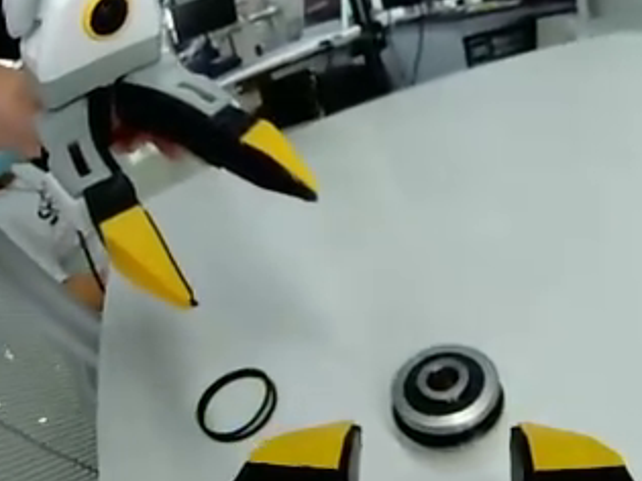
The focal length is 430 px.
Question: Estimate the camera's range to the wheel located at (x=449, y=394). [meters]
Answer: 0.143 m

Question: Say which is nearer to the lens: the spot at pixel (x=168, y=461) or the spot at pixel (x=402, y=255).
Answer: the spot at pixel (x=168, y=461)

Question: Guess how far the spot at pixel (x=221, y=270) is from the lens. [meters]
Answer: 0.322 m

